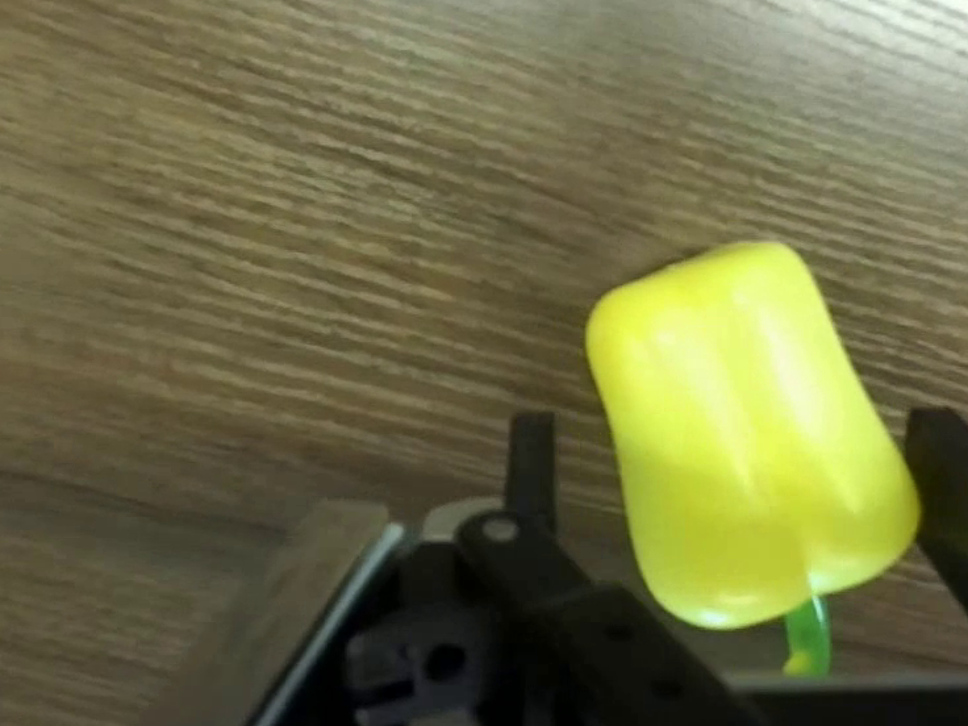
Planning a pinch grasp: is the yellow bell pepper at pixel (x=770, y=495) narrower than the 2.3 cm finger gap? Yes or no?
No
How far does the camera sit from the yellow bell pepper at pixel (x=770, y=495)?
15.2 cm
